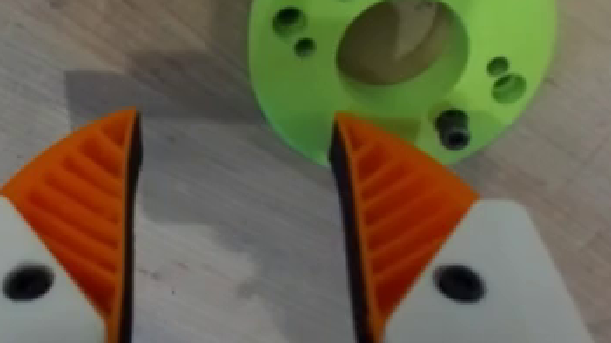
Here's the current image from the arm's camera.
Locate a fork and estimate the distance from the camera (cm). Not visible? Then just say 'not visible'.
not visible
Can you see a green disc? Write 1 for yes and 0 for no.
1
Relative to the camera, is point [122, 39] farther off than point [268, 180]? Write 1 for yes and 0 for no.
0
